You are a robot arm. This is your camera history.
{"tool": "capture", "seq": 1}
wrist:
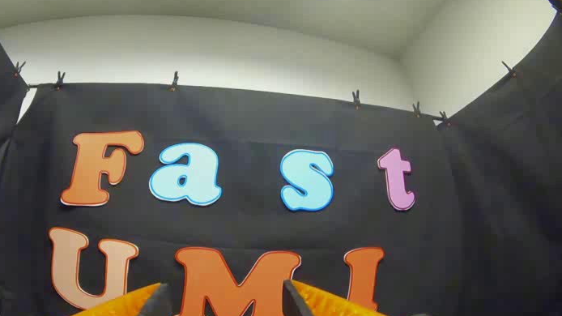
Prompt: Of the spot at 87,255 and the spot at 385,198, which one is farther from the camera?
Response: the spot at 385,198

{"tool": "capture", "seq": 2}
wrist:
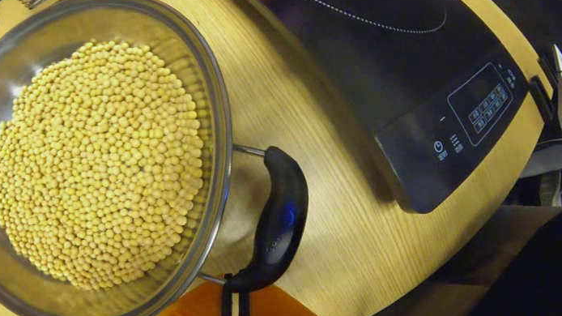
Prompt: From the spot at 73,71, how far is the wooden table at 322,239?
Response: 25.6 cm

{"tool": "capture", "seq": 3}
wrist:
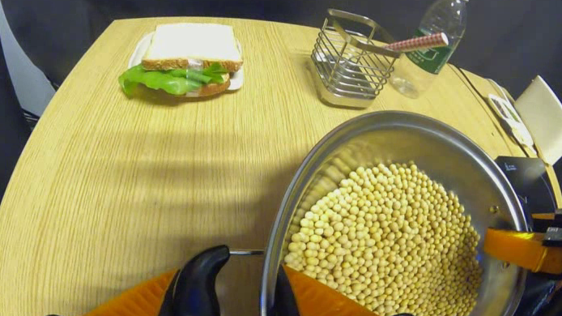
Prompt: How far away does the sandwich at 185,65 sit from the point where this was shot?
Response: 24.6 cm

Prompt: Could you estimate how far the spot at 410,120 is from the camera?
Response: 20.5 cm

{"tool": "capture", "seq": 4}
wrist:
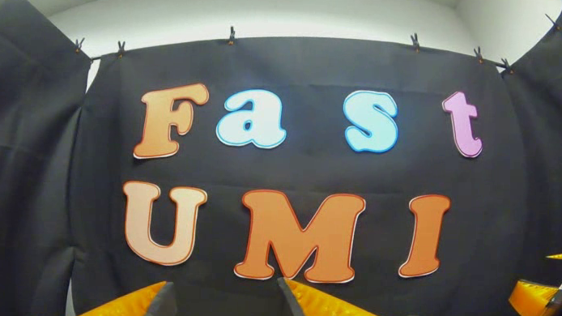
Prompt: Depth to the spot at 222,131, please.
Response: 79.6 cm

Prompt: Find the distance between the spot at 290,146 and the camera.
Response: 77.0 cm

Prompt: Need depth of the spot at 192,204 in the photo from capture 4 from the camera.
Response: 76.4 cm

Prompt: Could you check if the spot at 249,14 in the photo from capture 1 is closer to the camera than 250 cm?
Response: yes

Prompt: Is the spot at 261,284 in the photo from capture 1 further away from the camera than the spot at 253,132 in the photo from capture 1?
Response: no

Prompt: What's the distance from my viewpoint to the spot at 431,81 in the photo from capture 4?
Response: 78.6 cm

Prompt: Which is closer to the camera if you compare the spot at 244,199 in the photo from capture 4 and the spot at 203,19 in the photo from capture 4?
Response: the spot at 244,199 in the photo from capture 4

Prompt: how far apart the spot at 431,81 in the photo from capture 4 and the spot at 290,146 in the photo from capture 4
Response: 58.9 cm

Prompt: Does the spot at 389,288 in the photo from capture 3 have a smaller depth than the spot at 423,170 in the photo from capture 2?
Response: no

